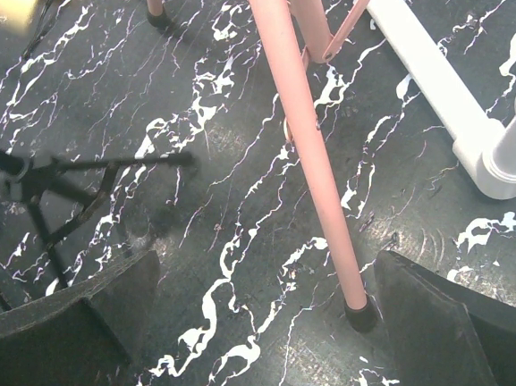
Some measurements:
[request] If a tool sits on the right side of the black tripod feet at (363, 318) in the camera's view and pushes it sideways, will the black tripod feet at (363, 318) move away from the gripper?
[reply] no
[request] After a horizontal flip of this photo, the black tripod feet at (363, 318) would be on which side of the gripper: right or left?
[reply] left
